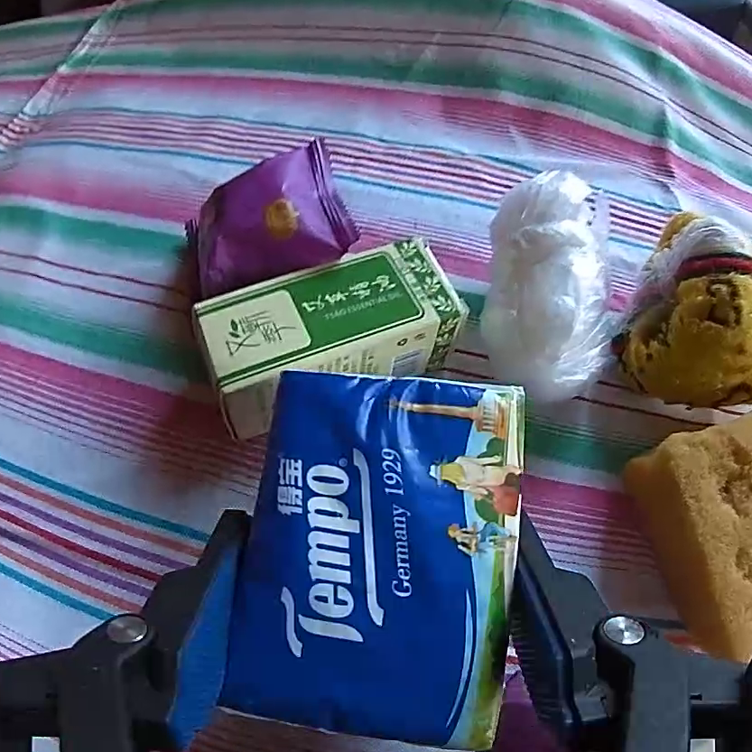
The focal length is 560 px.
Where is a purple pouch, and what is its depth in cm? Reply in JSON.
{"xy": [278, 218], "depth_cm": 15.6}
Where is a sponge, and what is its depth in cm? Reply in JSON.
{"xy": [739, 499], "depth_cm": 12.4}
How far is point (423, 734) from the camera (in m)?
0.086
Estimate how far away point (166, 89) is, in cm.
25.1
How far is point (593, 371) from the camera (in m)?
0.154
